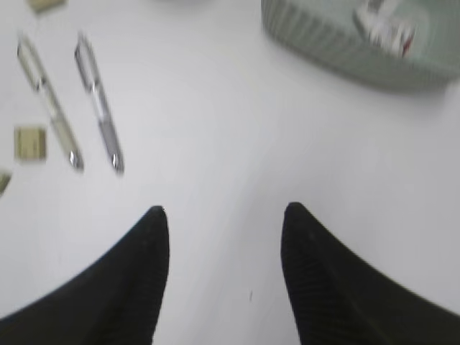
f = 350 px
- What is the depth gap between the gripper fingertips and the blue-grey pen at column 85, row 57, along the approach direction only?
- Approximately 0.238 meters.
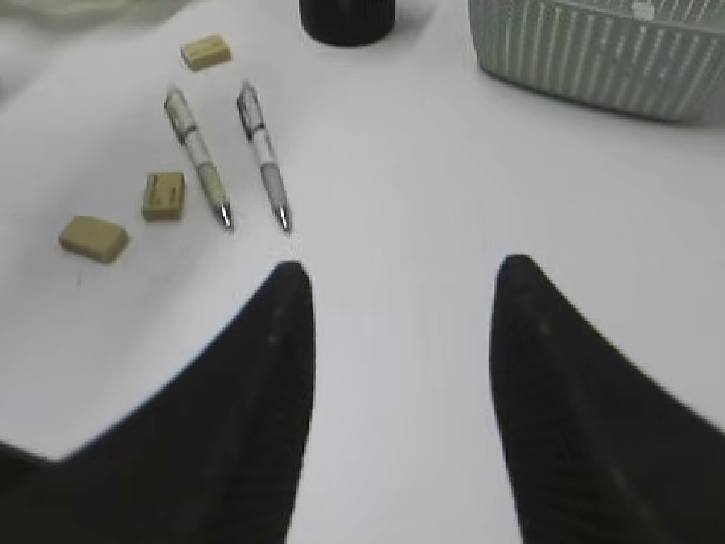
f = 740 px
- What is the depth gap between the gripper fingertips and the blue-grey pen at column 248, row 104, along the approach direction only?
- Approximately 0.391 meters.
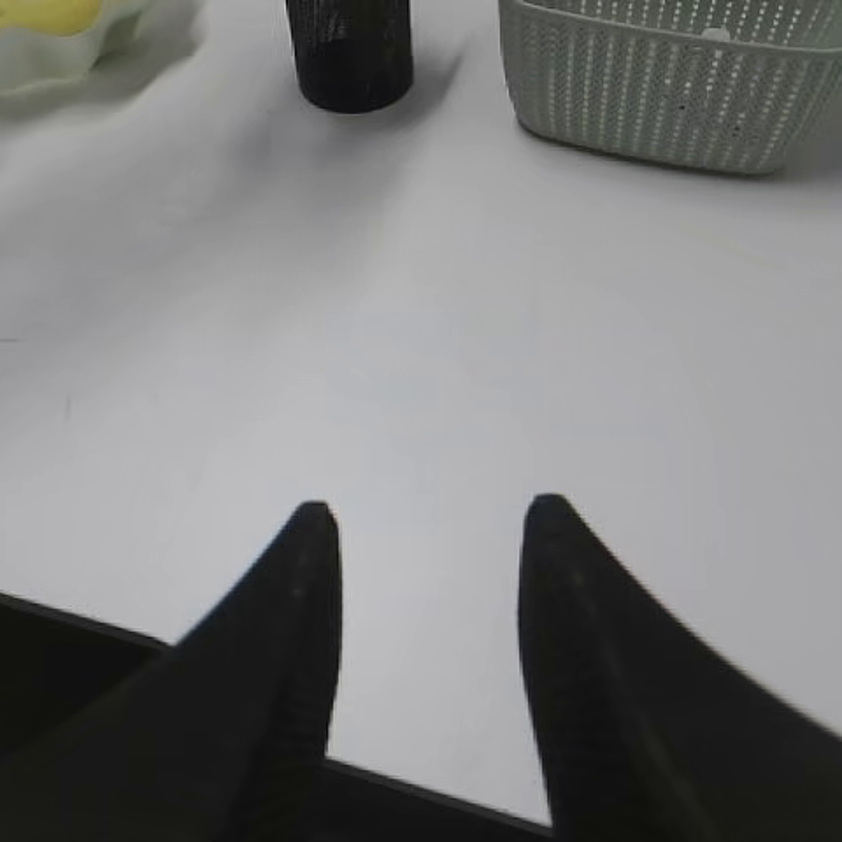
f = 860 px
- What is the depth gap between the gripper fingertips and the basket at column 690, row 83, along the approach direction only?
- Approximately 0.378 meters.
